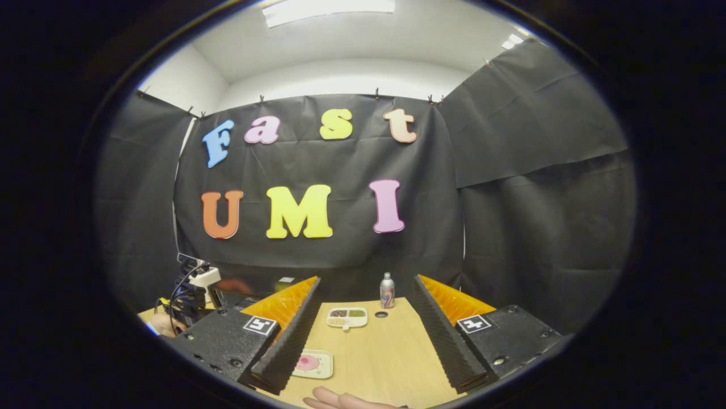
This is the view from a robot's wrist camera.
need distance the surface at (x=385, y=181) to the surface at (x=295, y=122)
No need to be exact. Reply in plain English.
Answer: From the surface at (x=385, y=181) to the surface at (x=295, y=122) it is 71 cm.
From this vantage point, how far off is the surface at (x=385, y=181)? No need to be exact. Reply in plain English.
Answer: The range from the camera to the surface at (x=385, y=181) is 97 cm.
Would you say the surface at (x=452, y=251) sits under 200 cm away from the camera? (Y/N)
Answer: Y
Which is further into the scene, the surface at (x=318, y=322) or the surface at (x=295, y=122)? Reply in plain English.
Answer: Of the pair the surface at (x=318, y=322) and the surface at (x=295, y=122), the one farther out is the surface at (x=295, y=122).
Distance of the surface at (x=442, y=120) from the lens? No need to be exact. Reply in plain English.
Answer: From the lens, the surface at (x=442, y=120) is about 106 cm away.
